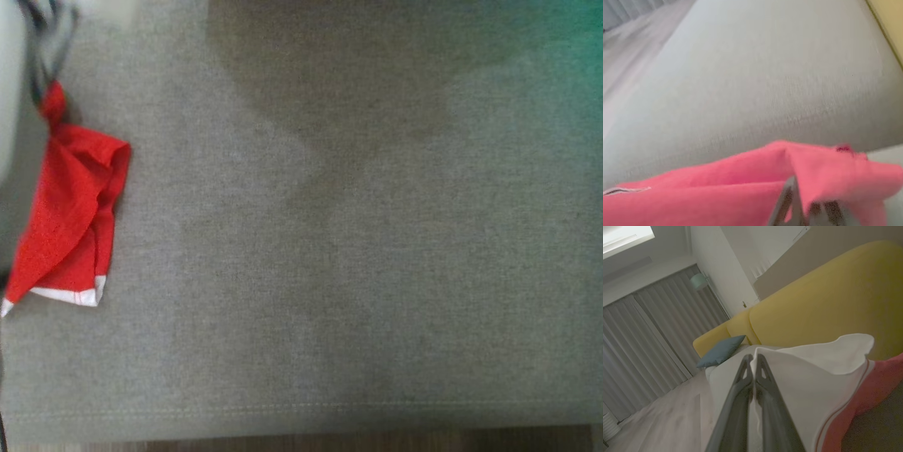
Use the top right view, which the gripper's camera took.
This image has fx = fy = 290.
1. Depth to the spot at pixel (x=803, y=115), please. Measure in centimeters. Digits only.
39.8
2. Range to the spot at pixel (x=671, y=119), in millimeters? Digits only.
505
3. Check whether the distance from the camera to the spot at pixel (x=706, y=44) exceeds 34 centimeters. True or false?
True
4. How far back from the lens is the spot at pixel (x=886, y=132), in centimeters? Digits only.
38.2
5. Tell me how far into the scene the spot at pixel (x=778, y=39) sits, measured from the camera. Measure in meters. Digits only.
0.550
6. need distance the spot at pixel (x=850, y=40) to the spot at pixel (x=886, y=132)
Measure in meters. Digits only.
0.171
